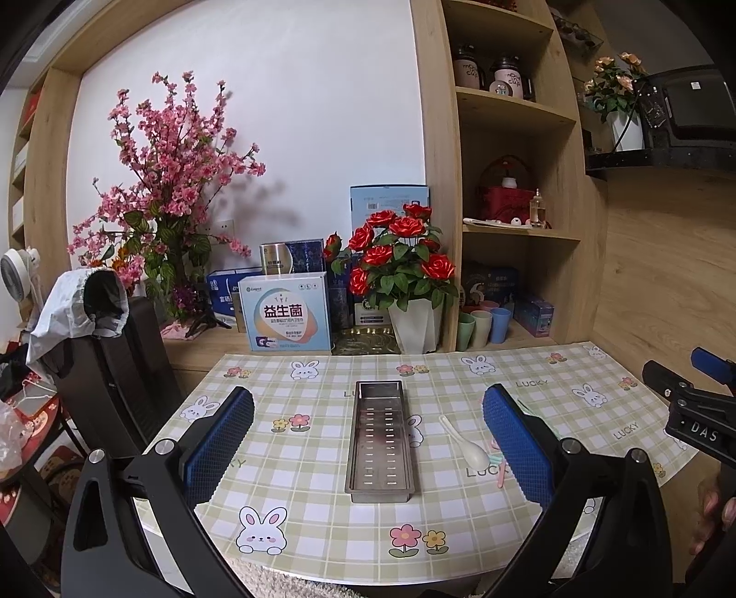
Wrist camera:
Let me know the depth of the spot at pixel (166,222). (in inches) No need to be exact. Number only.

32

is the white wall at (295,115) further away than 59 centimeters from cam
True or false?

True

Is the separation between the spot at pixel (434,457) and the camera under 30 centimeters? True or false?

False

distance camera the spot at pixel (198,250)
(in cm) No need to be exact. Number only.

96

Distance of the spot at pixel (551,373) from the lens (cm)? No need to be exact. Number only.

61

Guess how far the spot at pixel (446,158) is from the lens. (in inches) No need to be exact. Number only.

26

